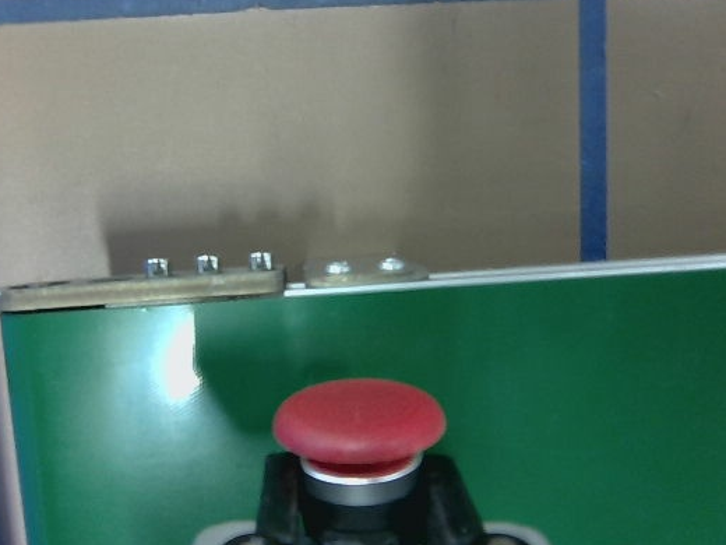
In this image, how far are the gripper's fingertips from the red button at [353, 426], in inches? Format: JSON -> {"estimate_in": 1}
